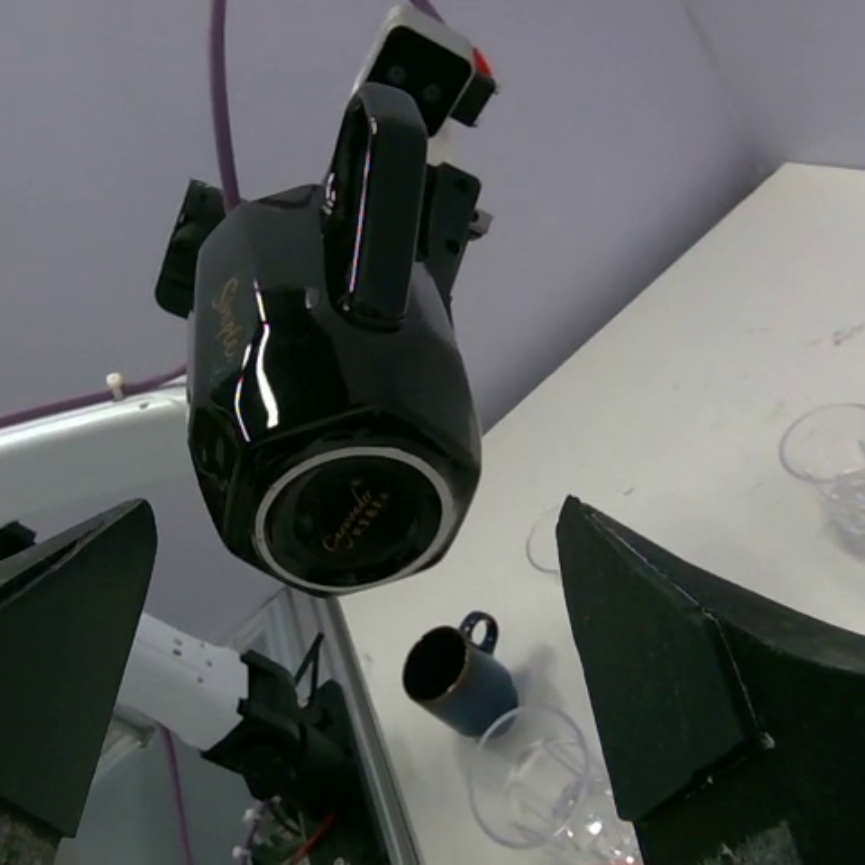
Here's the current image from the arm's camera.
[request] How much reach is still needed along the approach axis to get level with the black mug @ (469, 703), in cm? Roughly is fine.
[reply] 10 cm
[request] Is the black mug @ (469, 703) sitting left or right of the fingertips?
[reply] right
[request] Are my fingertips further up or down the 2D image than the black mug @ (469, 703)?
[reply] up
